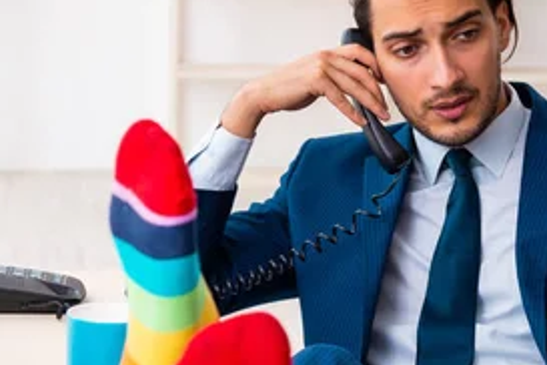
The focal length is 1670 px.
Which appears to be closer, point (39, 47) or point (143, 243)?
point (143, 243)

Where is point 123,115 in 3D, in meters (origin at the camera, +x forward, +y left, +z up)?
(6.06, 0.55, 0.24)

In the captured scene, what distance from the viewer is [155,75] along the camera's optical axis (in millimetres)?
6027

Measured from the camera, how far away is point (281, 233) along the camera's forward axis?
1.86m

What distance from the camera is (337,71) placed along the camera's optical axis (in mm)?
1736

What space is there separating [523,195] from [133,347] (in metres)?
0.62

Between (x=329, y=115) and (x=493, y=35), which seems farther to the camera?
(x=329, y=115)

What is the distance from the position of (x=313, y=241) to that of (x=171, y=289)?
25.0 inches

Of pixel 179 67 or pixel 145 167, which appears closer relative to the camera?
pixel 145 167

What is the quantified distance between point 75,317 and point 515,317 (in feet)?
1.48

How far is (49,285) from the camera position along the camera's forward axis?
1854mm

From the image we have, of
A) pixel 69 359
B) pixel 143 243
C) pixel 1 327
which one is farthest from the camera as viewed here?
pixel 1 327

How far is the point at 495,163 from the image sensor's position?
5.75 ft

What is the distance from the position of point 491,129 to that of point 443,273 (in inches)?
6.4

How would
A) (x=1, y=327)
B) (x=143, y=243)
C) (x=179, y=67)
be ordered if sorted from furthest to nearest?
1. (x=179, y=67)
2. (x=1, y=327)
3. (x=143, y=243)

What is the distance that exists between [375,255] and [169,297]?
0.61 m

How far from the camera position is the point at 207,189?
175 cm

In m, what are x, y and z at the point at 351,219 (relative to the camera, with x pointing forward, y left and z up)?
(1.76, -0.08, -0.04)

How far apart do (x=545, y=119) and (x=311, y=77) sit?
0.24 meters

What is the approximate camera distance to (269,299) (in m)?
1.86

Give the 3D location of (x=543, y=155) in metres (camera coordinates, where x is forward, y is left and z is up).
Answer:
(1.70, -0.27, 0.03)

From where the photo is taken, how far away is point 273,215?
1864 mm

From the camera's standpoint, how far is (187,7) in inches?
239
